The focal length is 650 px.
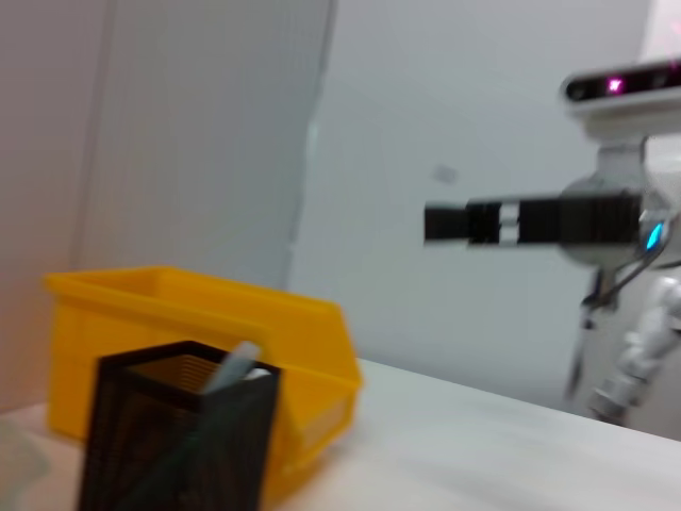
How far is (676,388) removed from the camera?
7.930 ft

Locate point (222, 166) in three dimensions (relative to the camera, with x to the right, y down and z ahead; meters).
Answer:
(-0.125, -0.104, 0.737)

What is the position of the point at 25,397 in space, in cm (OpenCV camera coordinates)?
(-25.6, 11.6, 54.3)

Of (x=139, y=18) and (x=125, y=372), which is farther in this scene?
(x=139, y=18)

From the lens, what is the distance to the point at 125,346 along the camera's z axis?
0.466 meters

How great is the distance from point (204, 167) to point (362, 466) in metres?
0.360

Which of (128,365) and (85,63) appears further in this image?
(85,63)

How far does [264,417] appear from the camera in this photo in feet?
1.183

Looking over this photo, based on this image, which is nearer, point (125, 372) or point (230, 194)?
point (125, 372)

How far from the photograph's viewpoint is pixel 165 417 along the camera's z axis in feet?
1.039

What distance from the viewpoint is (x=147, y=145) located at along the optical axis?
2.021 ft

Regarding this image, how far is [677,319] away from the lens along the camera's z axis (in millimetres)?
1729

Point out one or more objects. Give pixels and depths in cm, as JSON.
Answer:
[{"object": "pen holder", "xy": [181, 435], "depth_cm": 31.3}, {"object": "trash can", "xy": [214, 320], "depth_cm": 43.1}]

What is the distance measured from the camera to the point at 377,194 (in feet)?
2.926

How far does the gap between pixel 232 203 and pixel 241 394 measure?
46.1 cm

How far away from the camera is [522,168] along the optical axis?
824mm

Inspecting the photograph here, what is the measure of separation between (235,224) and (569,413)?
0.454 m

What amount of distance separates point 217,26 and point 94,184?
22.7 cm
